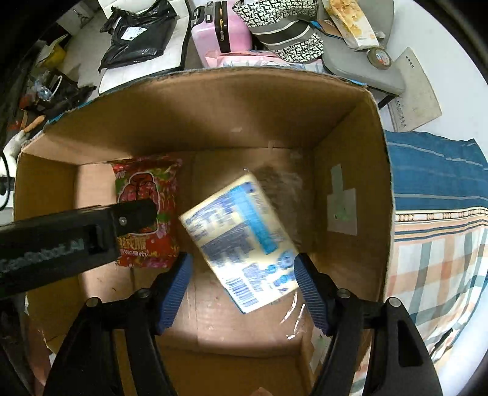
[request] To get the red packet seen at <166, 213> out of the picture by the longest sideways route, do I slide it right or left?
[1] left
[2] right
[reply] 2
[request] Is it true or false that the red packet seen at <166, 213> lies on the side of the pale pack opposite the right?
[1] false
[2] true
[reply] 2
